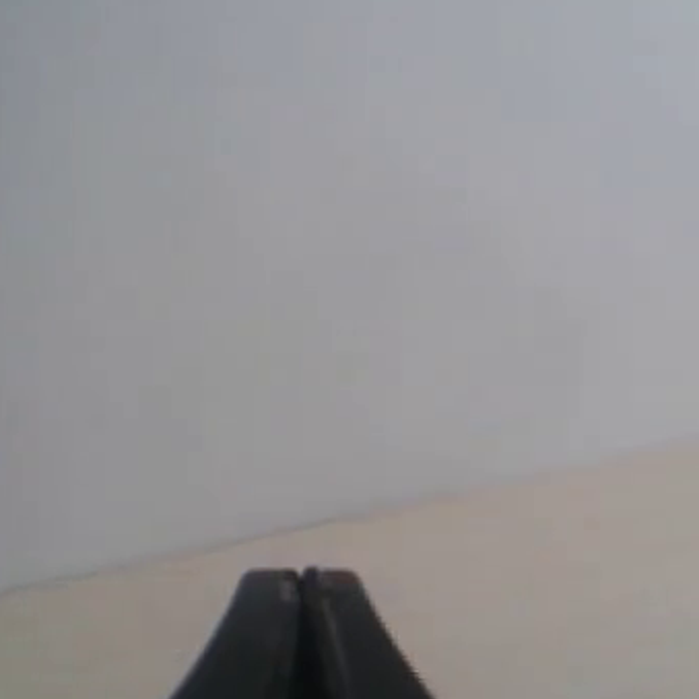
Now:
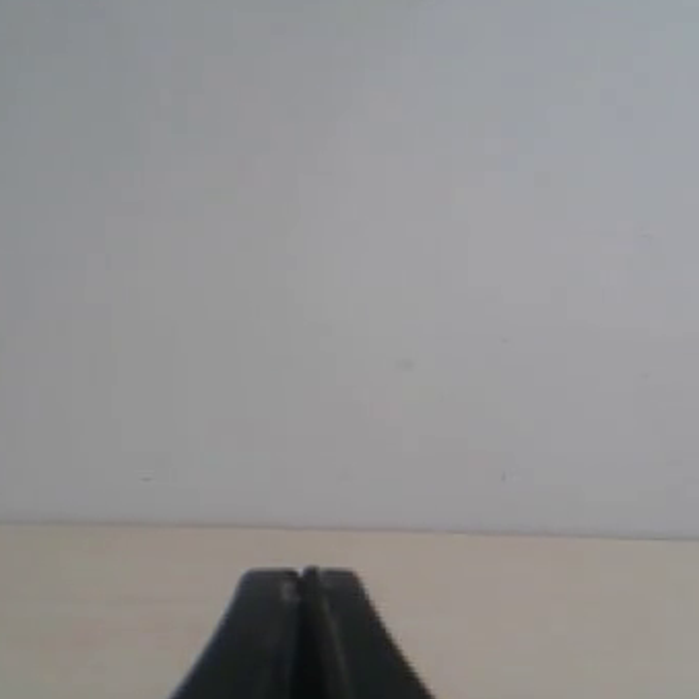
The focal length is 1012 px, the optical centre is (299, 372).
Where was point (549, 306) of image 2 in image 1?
[220, 349]
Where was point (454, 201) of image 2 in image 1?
[118, 275]
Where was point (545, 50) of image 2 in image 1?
[172, 136]
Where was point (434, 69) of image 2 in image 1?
[74, 165]
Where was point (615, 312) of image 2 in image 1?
[277, 343]
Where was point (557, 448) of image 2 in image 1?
[251, 464]
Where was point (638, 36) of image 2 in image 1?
[251, 114]
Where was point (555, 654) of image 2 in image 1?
hidden
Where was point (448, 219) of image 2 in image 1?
[115, 292]
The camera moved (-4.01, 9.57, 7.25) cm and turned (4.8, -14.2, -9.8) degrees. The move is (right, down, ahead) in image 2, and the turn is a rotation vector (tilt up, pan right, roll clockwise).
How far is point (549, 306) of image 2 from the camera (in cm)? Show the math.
Match in image 1: (220, 349)
Lens distortion: small
Without the rotation = (220, 349) rotated by (-4.8, 14.2, 9.8) degrees = (469, 443)
Shift in y = 443 - 306 = 137 px
Pixels from centre = 443 - 372 = 71 px
Depth = (focal length * move down - pixels from centre * move ahead) / shift = (1012 * 9.57 - 71 * 7.25) / 137 = (9684.84 - 514.75) / 137 = 9170.09 / 137 = 66.9 cm
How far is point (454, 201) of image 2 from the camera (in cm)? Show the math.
Match in image 1: (118, 275)
Lens distortion: small
Without the rotation = (118, 275) rotated by (-4.8, 14.2, 9.8) degrees = (382, 353)
Shift in y = 353 - 201 = 152 px
Pixels from centre = 353 - 372 = -19 px
Depth = (focal length * move down - pixels from centre * move ahead) / shift = (1012 * 9.57 - (-19) * 7.25) / 152 = (9684.84 - (-137.75)) / 152 = 9822.59 / 152 = 64.6 cm
